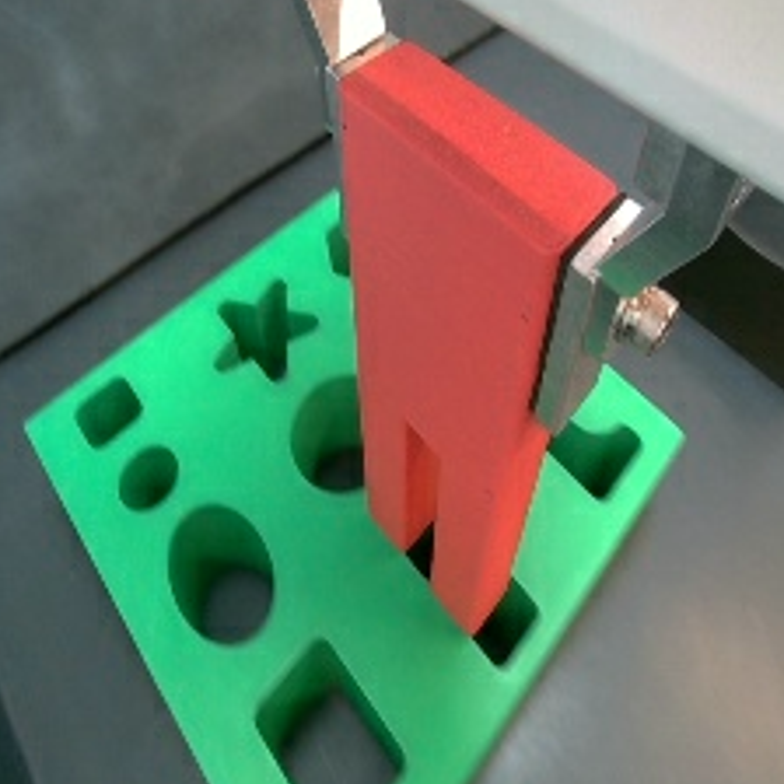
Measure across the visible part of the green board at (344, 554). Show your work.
True span ≈ 24.3 cm
Edge pixels: (81, 382), (533, 677)
Span in pixels = √((533 − 81)² + (677 − 382)²) = 540 px
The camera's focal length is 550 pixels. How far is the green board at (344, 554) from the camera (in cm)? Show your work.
Distance = focal length × true span ÷ span in pixels = 550 × 24.3 ÷ 540 = 24.8 cm
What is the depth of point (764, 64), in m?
0.06
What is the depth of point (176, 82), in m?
0.39
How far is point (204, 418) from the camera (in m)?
0.27
